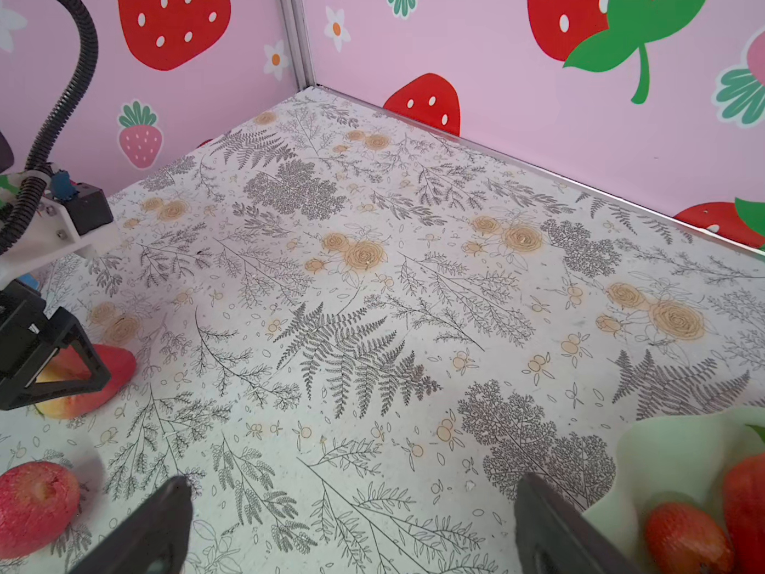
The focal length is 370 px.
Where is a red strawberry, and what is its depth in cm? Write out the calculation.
Position in the image: (175, 4)
Endpoints: (120, 18), (229, 18)
Span in the image = 229 - 120 = 109 px
Actual span ≈ 16.2 cm
Depth = focal length · actual span / span in the image = 370 · 16.2 / 109 = 55.0 cm
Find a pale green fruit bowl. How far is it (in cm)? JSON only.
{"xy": [675, 454], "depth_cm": 21.5}
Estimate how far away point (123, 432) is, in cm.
31.6
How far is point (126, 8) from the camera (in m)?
0.511
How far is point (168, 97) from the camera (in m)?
0.602
